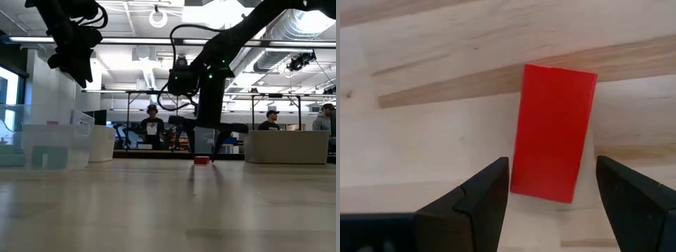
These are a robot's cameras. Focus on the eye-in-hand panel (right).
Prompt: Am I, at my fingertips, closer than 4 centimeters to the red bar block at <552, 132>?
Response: yes

